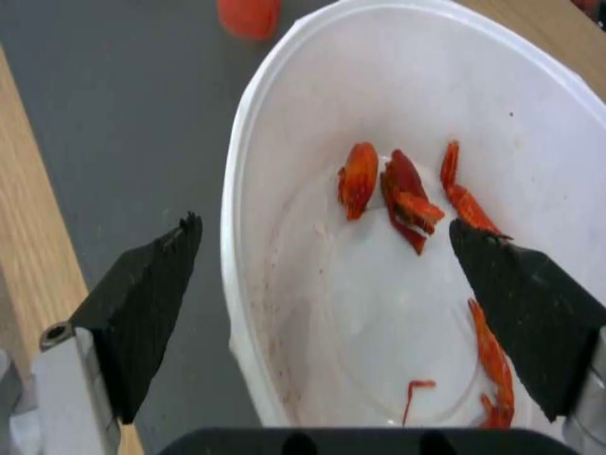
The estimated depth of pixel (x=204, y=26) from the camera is 27 cm.
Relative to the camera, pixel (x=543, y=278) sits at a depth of 8 cm.
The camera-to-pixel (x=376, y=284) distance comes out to 21 cm.
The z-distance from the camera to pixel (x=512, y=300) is 9 cm.
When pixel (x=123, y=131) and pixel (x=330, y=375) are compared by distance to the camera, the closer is pixel (x=330, y=375).
